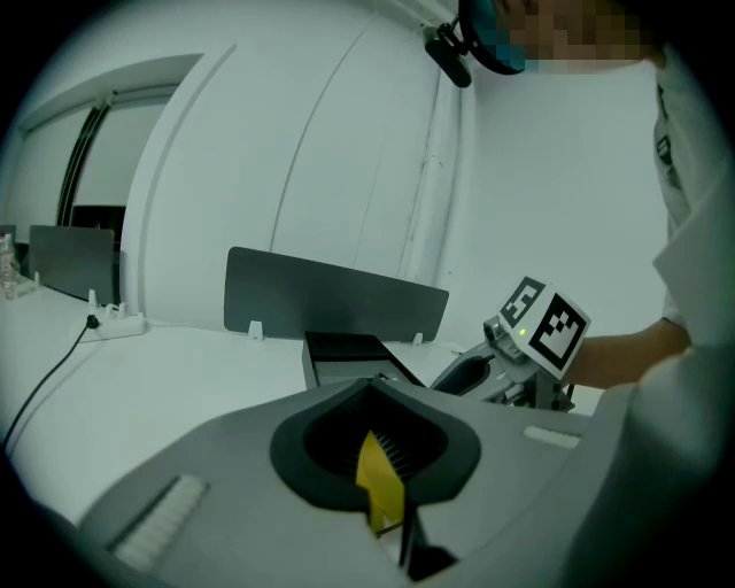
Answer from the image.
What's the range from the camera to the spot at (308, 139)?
Depth: 47.4 cm.
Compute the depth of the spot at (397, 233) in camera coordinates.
70.0 cm or so.
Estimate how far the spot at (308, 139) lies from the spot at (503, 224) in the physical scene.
approx 97.1 cm
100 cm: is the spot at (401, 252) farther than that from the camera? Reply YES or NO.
NO.
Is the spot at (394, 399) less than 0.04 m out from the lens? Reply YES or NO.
NO.
